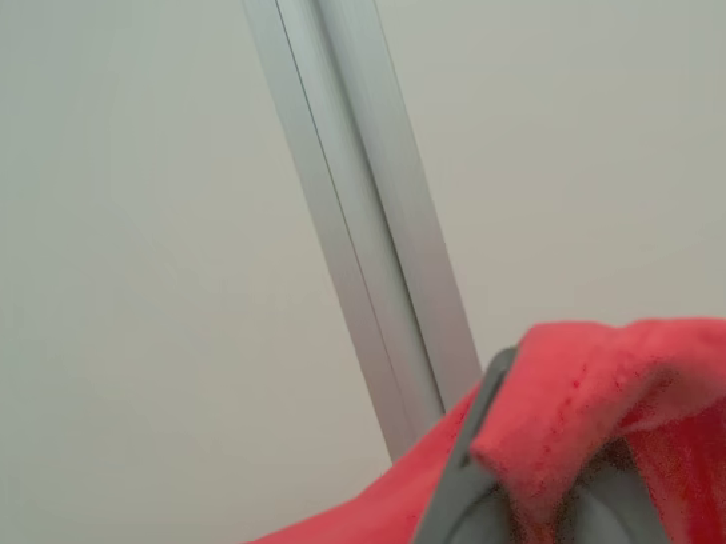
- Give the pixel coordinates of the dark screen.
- I can't find the dark screen in this picture.
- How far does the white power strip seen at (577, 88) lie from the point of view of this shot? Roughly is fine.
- The camera can't see the white power strip from here.
